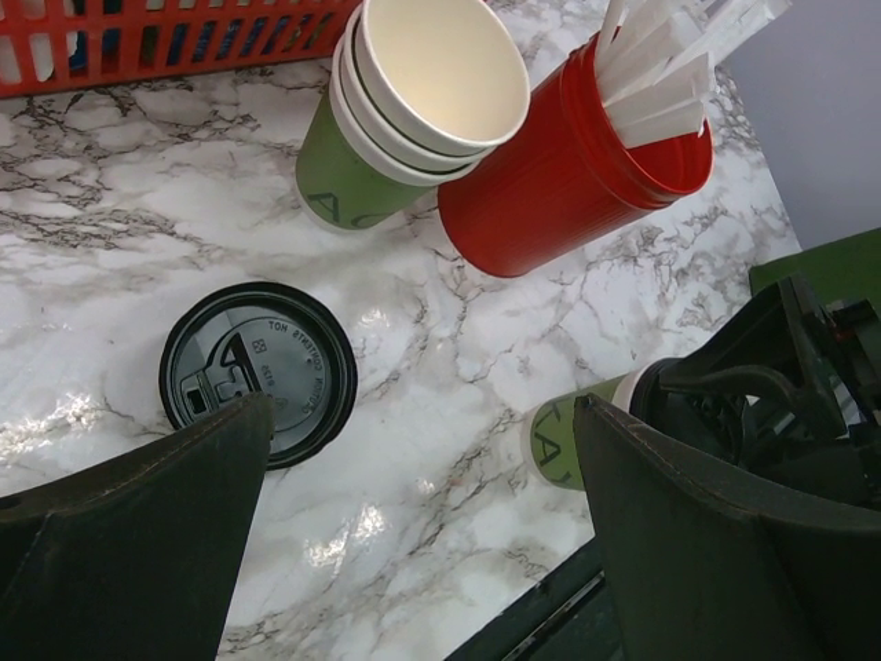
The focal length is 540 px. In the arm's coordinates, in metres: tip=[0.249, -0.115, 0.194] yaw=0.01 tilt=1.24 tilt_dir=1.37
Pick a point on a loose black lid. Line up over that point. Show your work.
Loose black lid: at (258, 373)
Going straight down, the gripper lands at: (259, 455)
Gap right in the image: about -0.014 m
Gap up in the image: about 0.036 m
Image right, in the arm's axes = (cos(yaw), sin(yaw)) = (cos(0.01), sin(0.01)) = (1.000, 0.010)
Image up, in the arm's axes = (-sin(yaw), cos(yaw)) = (-0.010, 1.000)
Move = gap right * image right + gap up * image up = -0.014 * (1.000, 0.010) + 0.036 * (-0.010, 1.000) = (-0.014, 0.036) m
New position = tip + move = (0.249, -0.115) + (-0.014, 0.036) = (0.235, -0.079) m
Distance to move = sqrt((-0.014)^2 + 0.036^2) = 0.039 m
Already lined up (within 0.02 m)? 0.039 >= 0.02, so no
